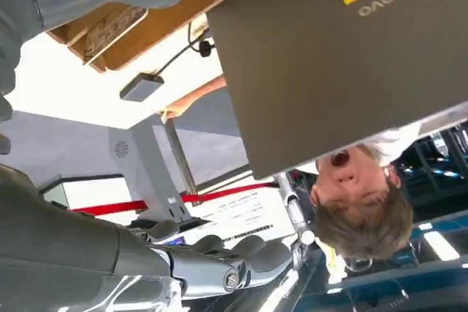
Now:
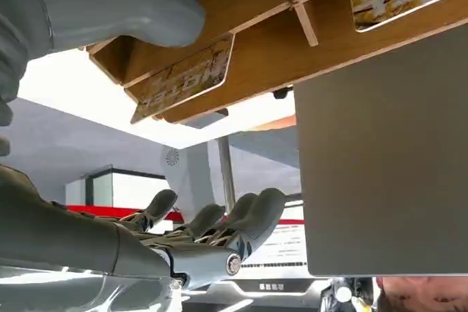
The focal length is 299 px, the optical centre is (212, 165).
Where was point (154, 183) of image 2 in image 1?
[110, 182]
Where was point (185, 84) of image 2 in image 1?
[119, 25]
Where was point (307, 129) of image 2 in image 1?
[231, 71]
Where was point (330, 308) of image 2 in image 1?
[301, 258]
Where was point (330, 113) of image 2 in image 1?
[246, 54]
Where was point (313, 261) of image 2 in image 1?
[255, 170]
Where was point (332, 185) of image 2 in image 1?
[258, 109]
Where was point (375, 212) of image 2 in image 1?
[292, 119]
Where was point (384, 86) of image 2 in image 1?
[282, 23]
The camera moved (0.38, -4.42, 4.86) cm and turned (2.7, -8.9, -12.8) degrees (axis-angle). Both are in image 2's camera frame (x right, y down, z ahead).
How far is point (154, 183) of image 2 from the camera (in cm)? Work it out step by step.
In image 1: (110, 182)
Lens distortion: small
With the camera's turn undone = (110, 182) rotated by (-2.7, 8.9, 12.8) degrees = (156, 178)
Parallax in y = 178 - 183 = -5 px, too small to triangulate
Depth by eye ≈ 358.1 cm
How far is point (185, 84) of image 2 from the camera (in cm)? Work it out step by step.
In image 1: (119, 25)
Lens distortion: small
With the camera's turn undone = (119, 25) rotated by (-2.7, 8.9, 12.8) degrees = (199, 34)
Parallax in y = 34 - 84 = -50 px
Pixels from centre = 34 - 165 = -131 px
Depth = (focal length * move down - pixels from centre * move ahead) / parallax = (299 * (-4.42) - (-131) * 4.86) / (-50) = (-1321.58 - (-636.66)) / (-50) = -684.92 / (-50) = 13.7 cm
